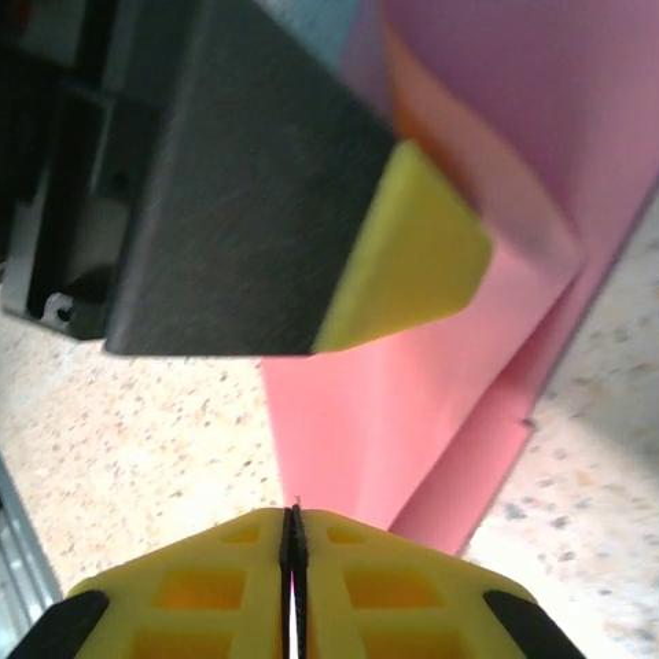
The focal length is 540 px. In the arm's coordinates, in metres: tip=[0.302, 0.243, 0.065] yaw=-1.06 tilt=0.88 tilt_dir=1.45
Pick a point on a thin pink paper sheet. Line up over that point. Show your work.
Thin pink paper sheet: pixel (400, 431)
Going straight down, the gripper lands at: (454, 474)
Gap right in the picture ≈ -0.016 m
Gap up in the picture ≈ 0.009 m
Picture right, in the arm's axes = (cos(yaw), sin(yaw)) = (cos(-1.06), sin(-1.06)) = (0.489, -0.872)
Picture up, in the arm's axes = (-sin(yaw), cos(yaw)) = (0.872, 0.489)
Move = gap right × picture right + gap up × picture up = -0.016 × (0.489, -0.872) + 0.009 × (0.872, 0.489) = (0.000, 0.018) m
Target = tip + move = (0.302, 0.243) + (0.000, 0.018) = (0.302, 0.261) m
Length of the move = √(0.000² + 0.018²) = 0.018 m
Lined up to begin with (within 0.02 m)? 0.018 < 0.02, so yes
